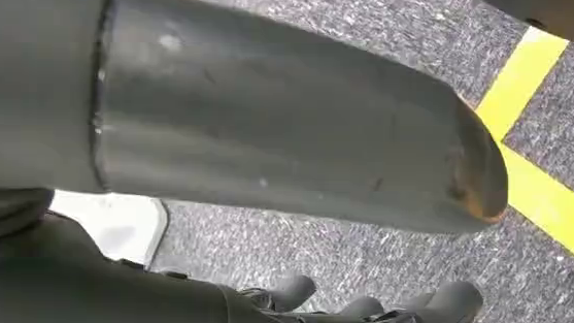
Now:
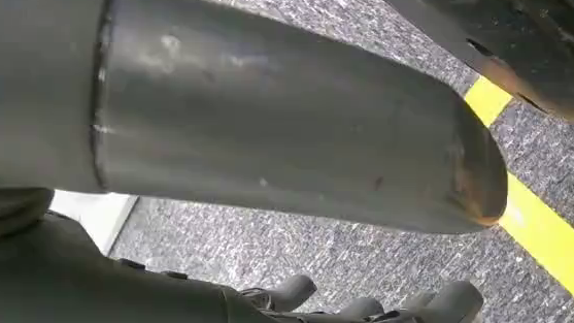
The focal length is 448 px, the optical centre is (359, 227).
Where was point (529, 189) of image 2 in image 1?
[562, 184]
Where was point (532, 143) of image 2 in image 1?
[560, 137]
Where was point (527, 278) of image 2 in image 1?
[571, 277]
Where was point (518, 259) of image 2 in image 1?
[559, 258]
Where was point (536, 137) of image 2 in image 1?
[564, 130]
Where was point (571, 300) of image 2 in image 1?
out of view
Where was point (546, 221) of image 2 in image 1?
out of view
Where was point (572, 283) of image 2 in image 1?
out of view
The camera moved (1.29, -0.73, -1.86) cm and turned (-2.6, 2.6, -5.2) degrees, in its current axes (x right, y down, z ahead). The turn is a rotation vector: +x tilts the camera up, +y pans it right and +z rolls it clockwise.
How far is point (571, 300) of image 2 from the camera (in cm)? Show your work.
Same point in image 1: out of view, so can't triangulate
Estimated depth ≈ 57.0 cm
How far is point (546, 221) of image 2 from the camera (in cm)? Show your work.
Same point in image 1: out of view, so can't triangulate
Estimated depth ≈ 59.2 cm
